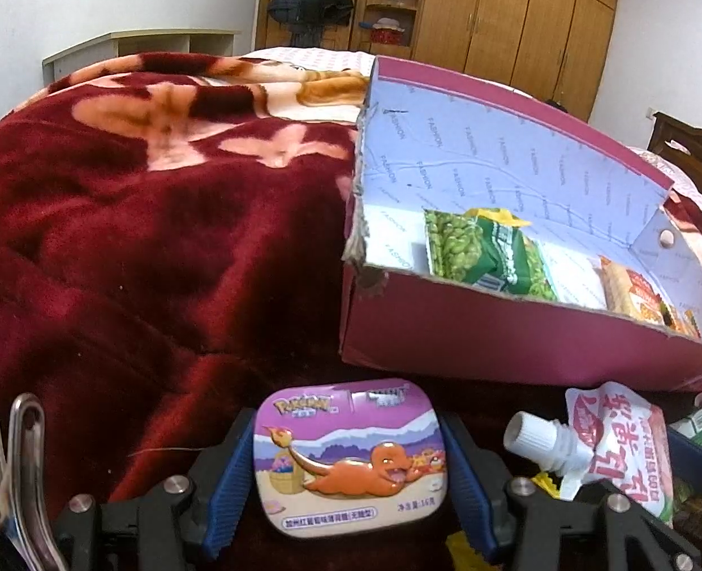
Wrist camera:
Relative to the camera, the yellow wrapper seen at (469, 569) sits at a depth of 76 millimeters.
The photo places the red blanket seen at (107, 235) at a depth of 133 millimeters.
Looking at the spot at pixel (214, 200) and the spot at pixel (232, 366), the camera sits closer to the spot at pixel (232, 366).
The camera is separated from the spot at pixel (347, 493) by 87 millimeters.
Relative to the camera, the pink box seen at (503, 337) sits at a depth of 108 millimeters.
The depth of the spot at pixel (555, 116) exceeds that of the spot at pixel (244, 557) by 121 millimeters.
